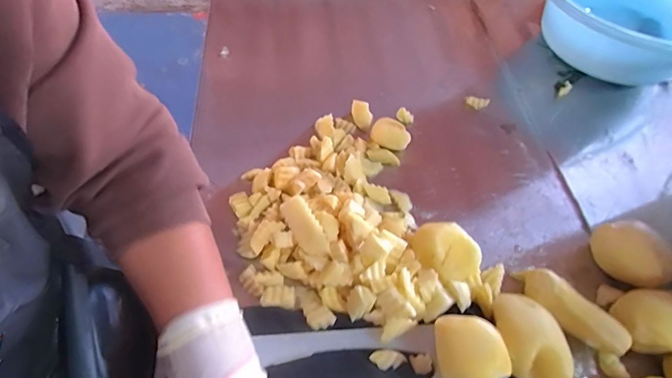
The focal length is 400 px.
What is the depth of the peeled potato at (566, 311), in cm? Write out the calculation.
Opposite edges: (520, 271), (626, 352)
Real size ≈ 12.7 cm
Size in pixels = √((626 - 520)² + (352 - 271)²) = 133 px
Distance from the camera = focal length × real size / size in pixels = 400 × 12.7 / 133 = 38.2 cm
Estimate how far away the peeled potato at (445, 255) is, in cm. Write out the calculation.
Opposite edges: (413, 250), (481, 250)
Real size ≈ 6.9 cm
Size in pixels = 481 - 413 = 68 px
Distance from the camera = focal length × real size / size in pixels = 400 × 6.9 / 68 = 40.6 cm
